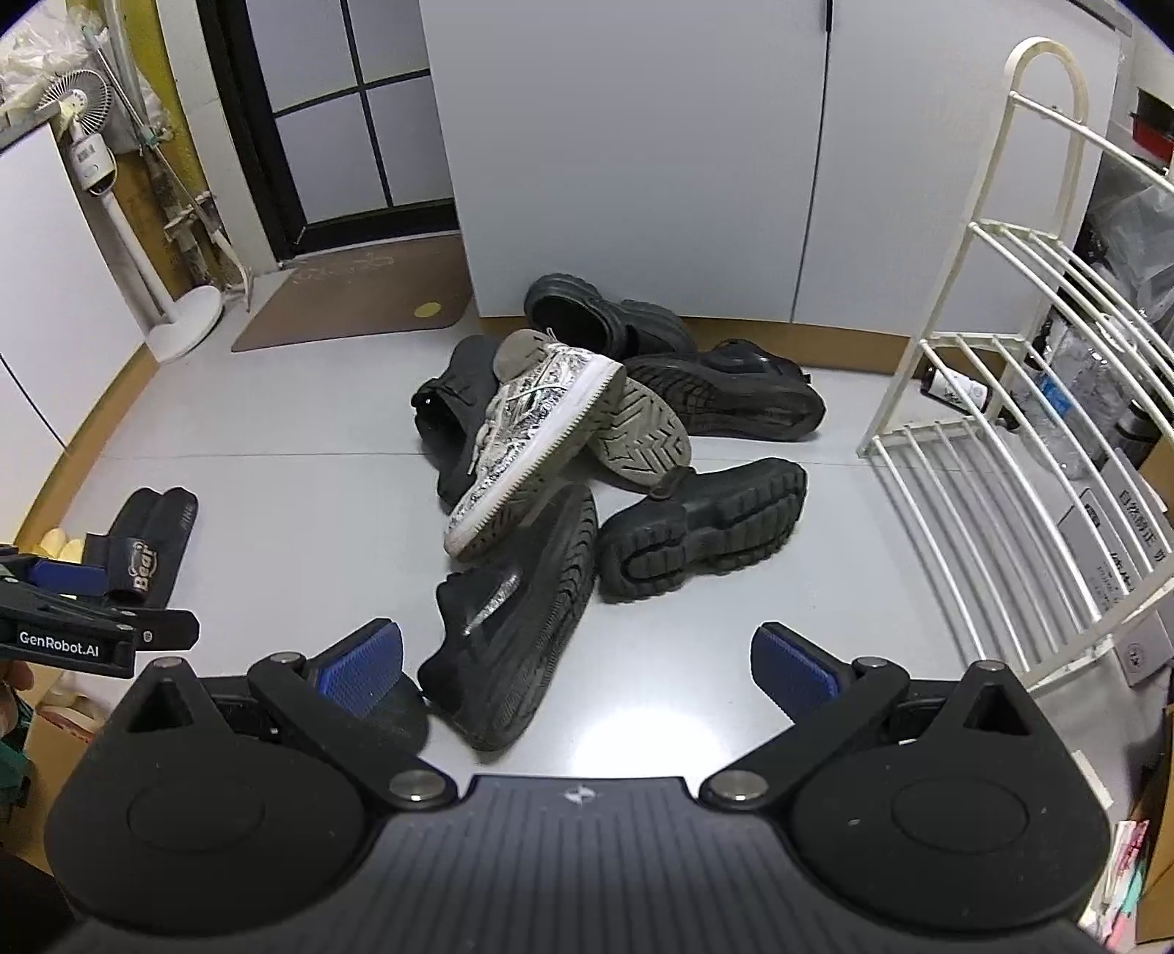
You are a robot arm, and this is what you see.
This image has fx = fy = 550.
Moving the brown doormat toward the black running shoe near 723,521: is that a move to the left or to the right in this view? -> Right
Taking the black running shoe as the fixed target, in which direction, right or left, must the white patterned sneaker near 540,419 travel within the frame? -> Right
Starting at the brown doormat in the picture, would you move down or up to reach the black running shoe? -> Down
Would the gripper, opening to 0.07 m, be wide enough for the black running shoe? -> No
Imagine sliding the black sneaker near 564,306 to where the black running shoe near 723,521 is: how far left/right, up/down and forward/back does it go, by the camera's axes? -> Right: 0.176 m, down: 0.291 m and back: 0.153 m
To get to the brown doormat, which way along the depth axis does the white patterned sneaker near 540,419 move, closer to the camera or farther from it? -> Farther
